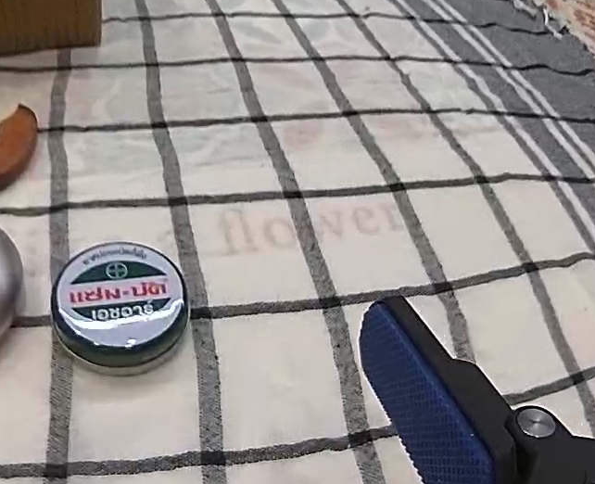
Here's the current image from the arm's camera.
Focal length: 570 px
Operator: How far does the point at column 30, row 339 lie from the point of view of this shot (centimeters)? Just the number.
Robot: 19.0
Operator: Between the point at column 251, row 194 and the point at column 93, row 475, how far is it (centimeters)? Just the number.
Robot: 14.4
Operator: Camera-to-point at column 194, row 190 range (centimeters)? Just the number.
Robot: 25.6
